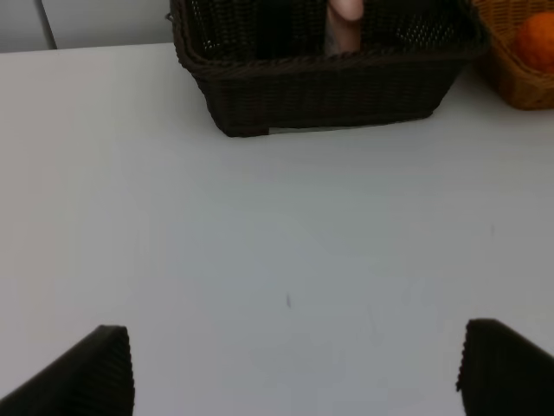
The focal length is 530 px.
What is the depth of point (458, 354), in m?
0.40
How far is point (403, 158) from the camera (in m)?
0.54
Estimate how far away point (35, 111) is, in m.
0.56
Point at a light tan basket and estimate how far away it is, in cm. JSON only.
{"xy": [525, 88], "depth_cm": 55.2}
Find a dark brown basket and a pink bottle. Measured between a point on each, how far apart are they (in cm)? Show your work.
Dark brown basket: at (412, 56), depth ≈ 47.7 cm
Pink bottle: at (344, 34), depth ≈ 55.2 cm
Difference across the image ≈ 6.8 cm
Depth difference = 55.2 − 47.7 = 7.5 cm
Distance = √(difference across the image² + depth difference²) = √(6.8² + 7.5²) = 10.1 cm
